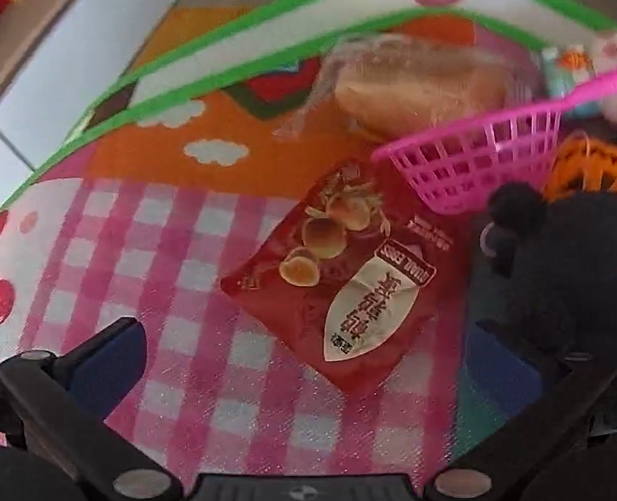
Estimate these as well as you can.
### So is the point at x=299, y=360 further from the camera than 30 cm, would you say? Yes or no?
No

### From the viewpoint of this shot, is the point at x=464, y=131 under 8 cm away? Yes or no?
No

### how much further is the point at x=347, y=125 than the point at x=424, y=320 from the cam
Roughly 5.6 cm

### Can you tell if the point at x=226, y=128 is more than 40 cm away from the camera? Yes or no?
No

